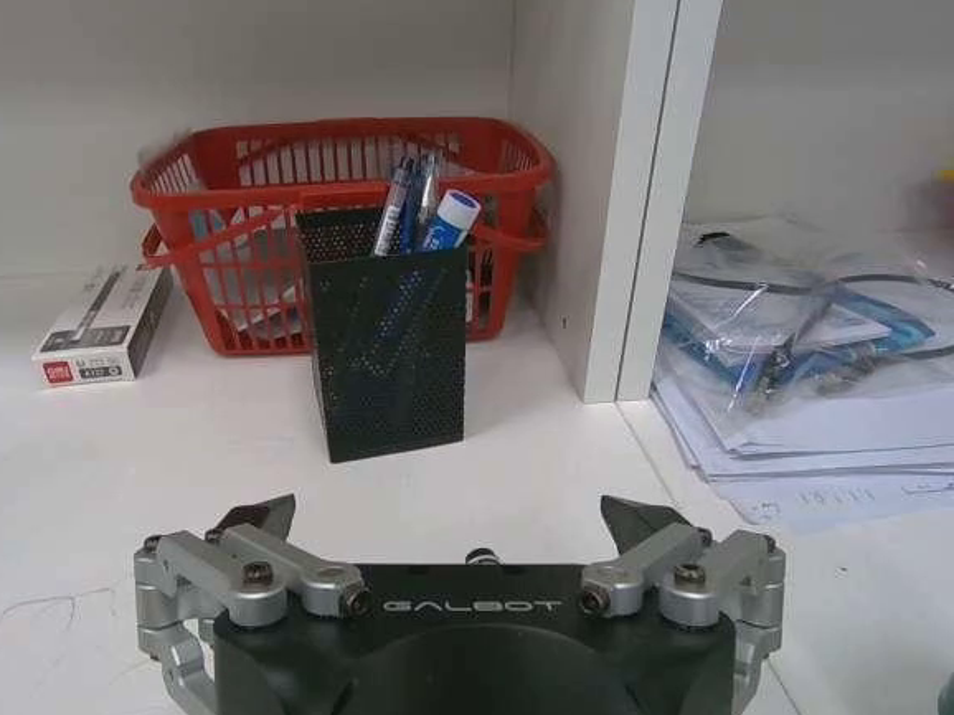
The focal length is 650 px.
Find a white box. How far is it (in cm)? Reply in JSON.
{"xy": [103, 321], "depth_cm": 42.4}
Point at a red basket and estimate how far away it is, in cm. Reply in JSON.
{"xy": [344, 194], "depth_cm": 34.2}
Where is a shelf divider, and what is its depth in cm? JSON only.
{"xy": [641, 174], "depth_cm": 30.2}
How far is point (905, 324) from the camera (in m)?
0.386
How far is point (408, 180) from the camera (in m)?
0.331
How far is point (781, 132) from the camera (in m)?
0.537
